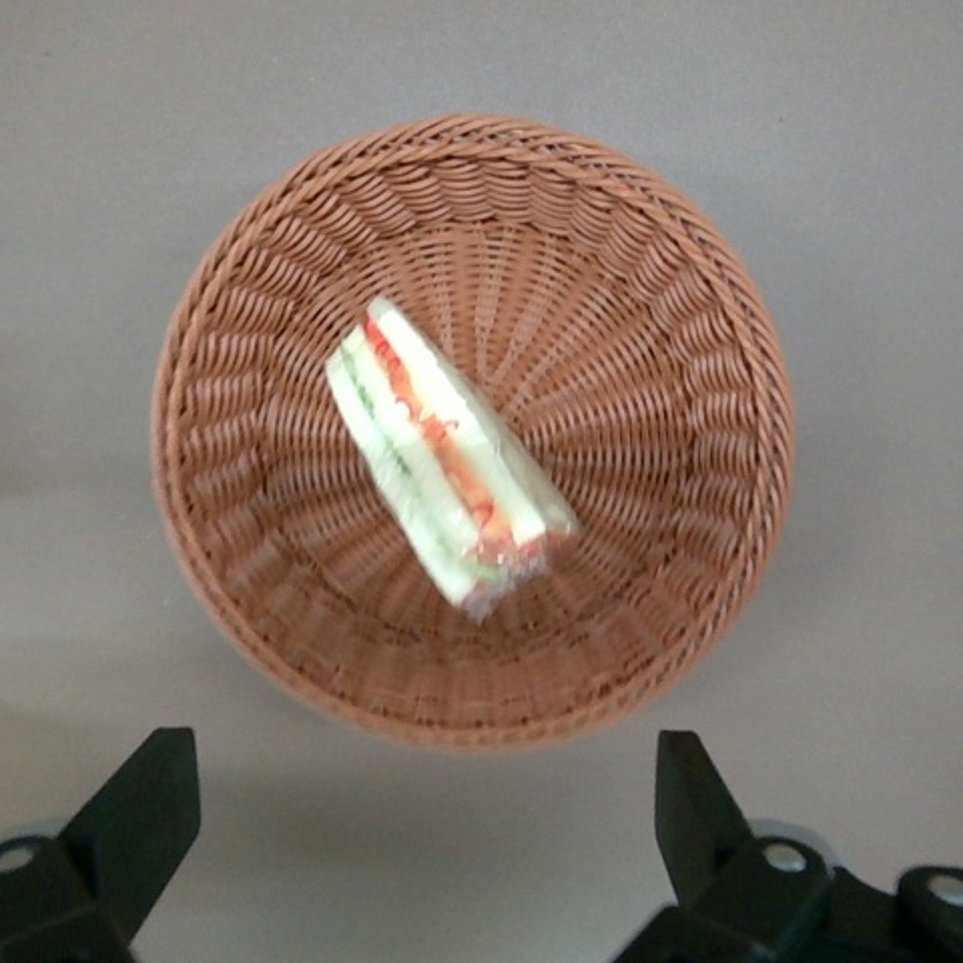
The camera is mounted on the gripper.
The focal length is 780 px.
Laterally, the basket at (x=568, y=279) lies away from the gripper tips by 51 mm to the right.
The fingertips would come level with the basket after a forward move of 233 mm.
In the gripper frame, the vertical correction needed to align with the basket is 117 mm up.
